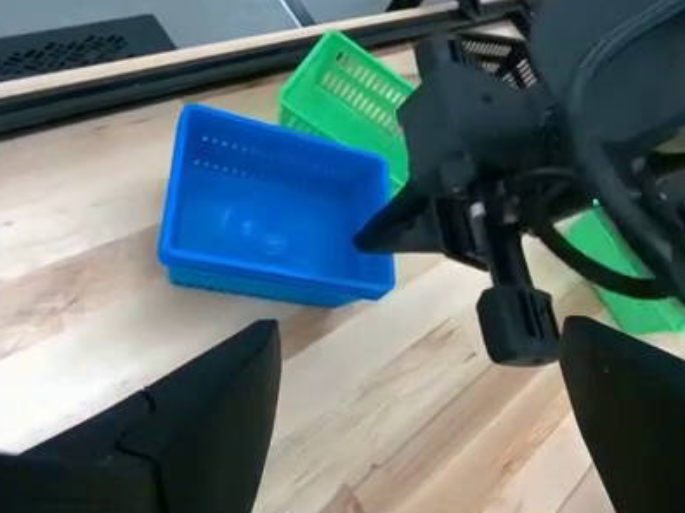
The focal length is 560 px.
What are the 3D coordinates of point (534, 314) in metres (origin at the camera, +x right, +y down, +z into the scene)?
(0.087, 0.026, 0.249)

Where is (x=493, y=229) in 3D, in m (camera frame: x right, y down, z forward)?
(0.074, -0.013, 0.272)

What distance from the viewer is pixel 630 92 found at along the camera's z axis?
167 mm

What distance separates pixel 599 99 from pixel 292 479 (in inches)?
11.97

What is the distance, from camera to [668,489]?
0.072 m

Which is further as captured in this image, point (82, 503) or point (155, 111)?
point (155, 111)

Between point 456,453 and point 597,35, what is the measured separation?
0.346 m

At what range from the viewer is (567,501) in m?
0.460

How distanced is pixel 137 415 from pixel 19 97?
0.403 meters

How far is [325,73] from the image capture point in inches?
20.18

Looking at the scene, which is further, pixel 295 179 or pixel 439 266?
pixel 439 266

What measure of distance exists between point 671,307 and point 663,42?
1.555ft

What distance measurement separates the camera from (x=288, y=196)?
0.451m

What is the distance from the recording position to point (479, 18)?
2.308 feet

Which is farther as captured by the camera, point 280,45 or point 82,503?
point 280,45

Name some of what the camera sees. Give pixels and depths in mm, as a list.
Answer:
- green basket (351, 89): 516 mm
- blue basket (274, 215): 441 mm

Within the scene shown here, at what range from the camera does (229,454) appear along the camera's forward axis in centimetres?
8.0

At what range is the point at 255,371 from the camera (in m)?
0.089
